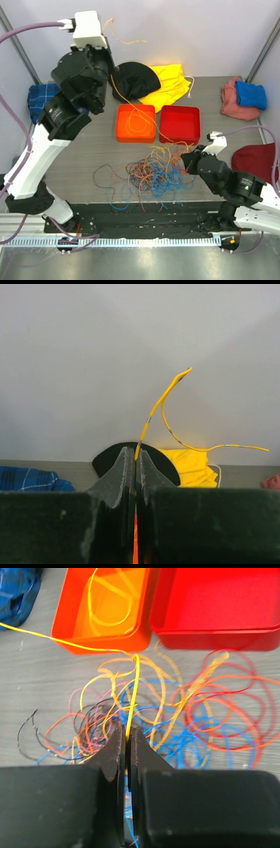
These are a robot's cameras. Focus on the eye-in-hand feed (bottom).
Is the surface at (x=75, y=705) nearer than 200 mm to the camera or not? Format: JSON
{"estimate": false}
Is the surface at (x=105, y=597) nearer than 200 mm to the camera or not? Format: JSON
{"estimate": false}
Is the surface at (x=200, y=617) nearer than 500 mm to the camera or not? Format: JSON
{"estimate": true}
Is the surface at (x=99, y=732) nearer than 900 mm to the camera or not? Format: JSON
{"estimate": true}
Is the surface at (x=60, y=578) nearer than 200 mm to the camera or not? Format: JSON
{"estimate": false}
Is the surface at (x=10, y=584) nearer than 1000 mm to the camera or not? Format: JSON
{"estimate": true}
